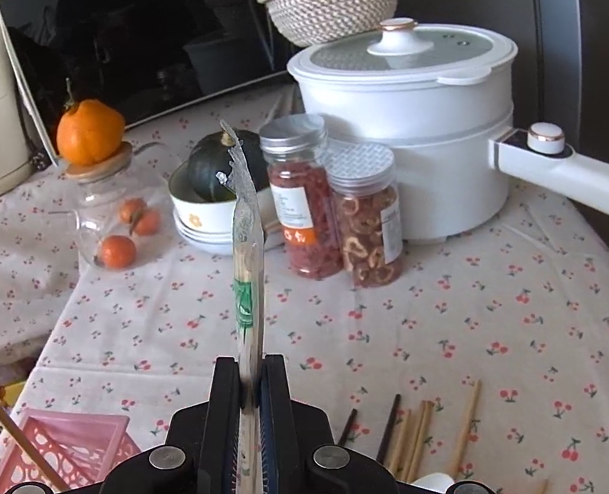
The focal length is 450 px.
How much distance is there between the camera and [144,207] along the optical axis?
55.5 cm

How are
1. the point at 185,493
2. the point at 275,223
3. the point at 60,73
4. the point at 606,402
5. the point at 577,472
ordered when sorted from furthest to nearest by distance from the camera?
the point at 60,73 > the point at 275,223 > the point at 606,402 > the point at 577,472 > the point at 185,493

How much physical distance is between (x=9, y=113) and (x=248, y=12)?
15.53 inches

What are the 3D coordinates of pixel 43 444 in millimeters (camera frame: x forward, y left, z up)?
(227, 159, -124)

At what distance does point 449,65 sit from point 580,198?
6.23 inches

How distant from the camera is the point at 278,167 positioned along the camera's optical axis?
1.262 ft

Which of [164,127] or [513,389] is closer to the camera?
[513,389]

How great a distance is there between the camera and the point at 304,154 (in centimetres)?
37.3

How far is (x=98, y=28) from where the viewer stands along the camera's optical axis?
19.39 inches

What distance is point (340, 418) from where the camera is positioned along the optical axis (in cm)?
31.1

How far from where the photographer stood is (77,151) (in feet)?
1.447

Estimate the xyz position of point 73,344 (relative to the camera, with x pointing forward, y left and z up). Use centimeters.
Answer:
(41.2, 23.5, -10.1)

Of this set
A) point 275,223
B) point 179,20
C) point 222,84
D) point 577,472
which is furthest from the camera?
point 222,84

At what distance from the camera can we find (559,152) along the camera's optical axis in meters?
0.343

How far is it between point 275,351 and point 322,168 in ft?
0.528

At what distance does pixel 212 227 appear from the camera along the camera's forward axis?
456 mm

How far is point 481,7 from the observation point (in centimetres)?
56.7

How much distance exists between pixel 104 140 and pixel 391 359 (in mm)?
366

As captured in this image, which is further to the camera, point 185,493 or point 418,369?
point 418,369

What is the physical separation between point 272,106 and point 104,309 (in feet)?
1.362

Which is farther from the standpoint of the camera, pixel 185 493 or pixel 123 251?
pixel 123 251

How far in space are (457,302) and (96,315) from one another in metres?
0.364

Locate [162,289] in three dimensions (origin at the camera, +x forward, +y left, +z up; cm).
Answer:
(46.5, 15.2, -4.6)
